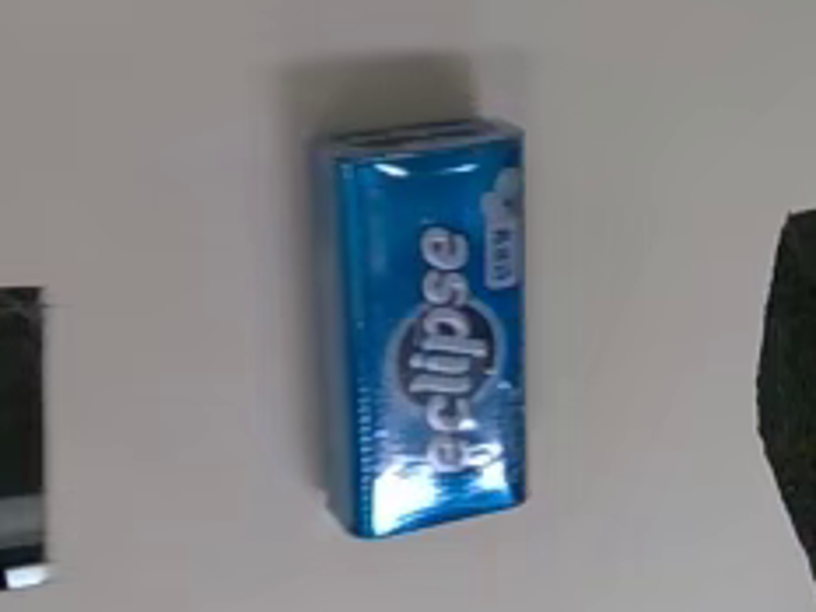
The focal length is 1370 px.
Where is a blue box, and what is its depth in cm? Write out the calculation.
Pixel: (415, 201)
Edges: (418, 126), (435, 521)
Span in the image = √((435 − 418)² + (521 − 126)²) = 395 px
True span ≈ 7.7 cm
Distance = focal length × true span / span in the image = 1370 × 7.7 / 395 = 26.7 cm
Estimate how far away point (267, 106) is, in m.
0.257
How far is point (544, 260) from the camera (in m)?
0.286
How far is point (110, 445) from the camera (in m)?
0.257
